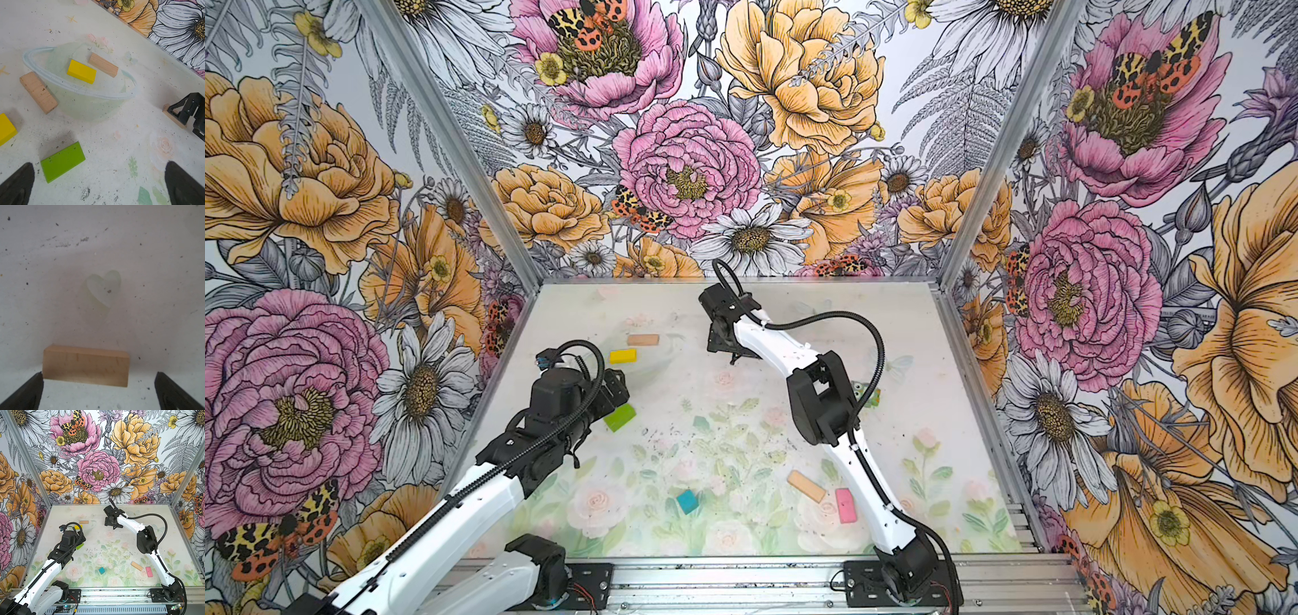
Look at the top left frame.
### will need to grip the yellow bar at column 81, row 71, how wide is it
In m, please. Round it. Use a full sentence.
The yellow bar at column 81, row 71 has a width of 0.03 m.

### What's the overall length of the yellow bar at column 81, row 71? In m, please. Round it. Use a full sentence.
In the real world, the longest dimension of the yellow bar at column 81, row 71 is about 0.06 m.

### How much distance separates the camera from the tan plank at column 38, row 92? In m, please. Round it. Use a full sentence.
Measured from the camera, the tan plank at column 38, row 92 is 0.24 m away.

